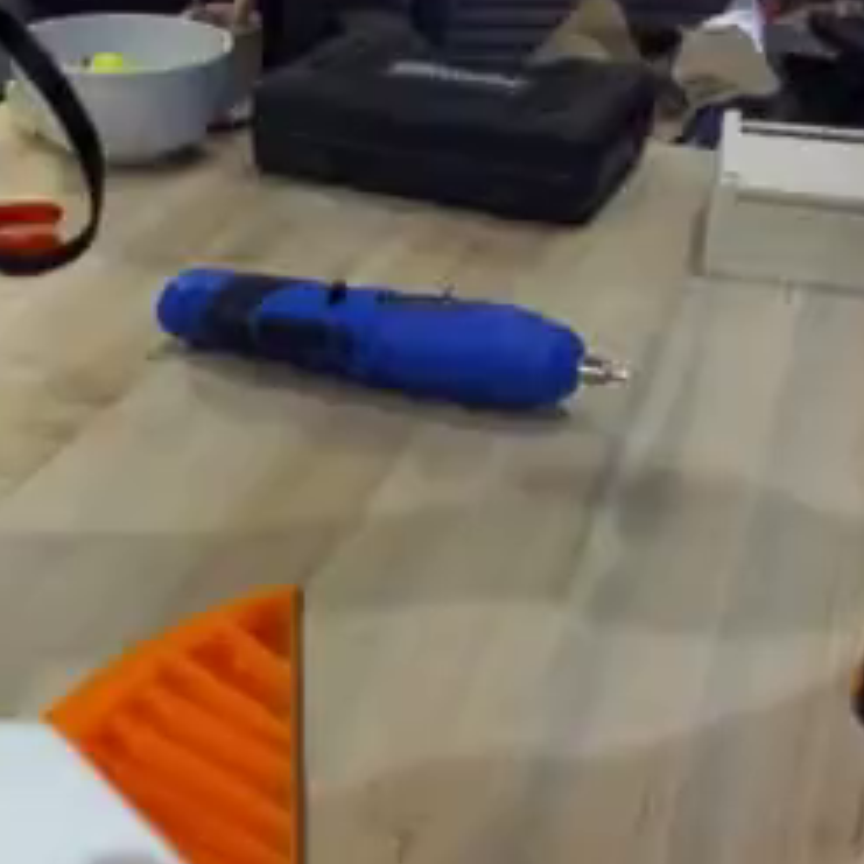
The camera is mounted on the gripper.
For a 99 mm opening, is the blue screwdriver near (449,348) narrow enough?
yes
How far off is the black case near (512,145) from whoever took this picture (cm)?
76.4 cm
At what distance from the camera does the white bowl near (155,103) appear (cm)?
81.4 cm
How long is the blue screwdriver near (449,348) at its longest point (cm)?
22.9 cm
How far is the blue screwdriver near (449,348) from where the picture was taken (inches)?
22.6 in
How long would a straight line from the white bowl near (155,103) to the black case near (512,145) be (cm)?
22.9 cm
